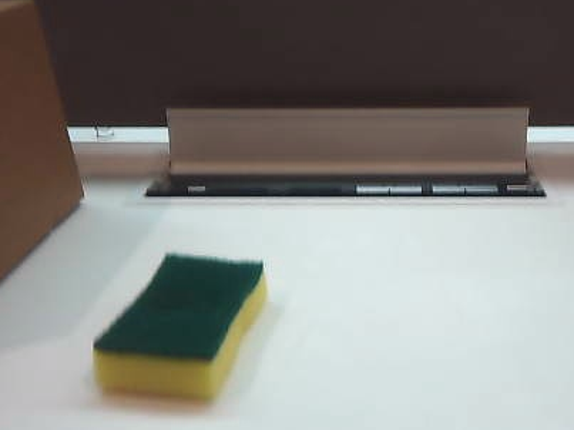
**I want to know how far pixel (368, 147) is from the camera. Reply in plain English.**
The range from the camera to pixel (368, 147) is 67.6 centimeters.

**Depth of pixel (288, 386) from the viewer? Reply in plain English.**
Pixel (288, 386) is at a depth of 37.5 centimeters.

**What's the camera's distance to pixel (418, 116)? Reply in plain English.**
Judging by eye, pixel (418, 116) is 65.7 centimeters from the camera.

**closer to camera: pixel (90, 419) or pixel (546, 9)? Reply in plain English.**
Between pixel (90, 419) and pixel (546, 9), the lens is nearest to pixel (90, 419).

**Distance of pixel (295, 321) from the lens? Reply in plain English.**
Pixel (295, 321) has a depth from the camera of 43.1 centimeters.

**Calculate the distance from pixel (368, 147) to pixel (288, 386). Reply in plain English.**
The straight-line distance between pixel (368, 147) and pixel (288, 386) is 35.5 centimeters.

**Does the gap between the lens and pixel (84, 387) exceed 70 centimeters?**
no

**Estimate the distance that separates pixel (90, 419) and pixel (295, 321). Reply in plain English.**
The distance of pixel (90, 419) from pixel (295, 321) is about 13.4 centimeters.

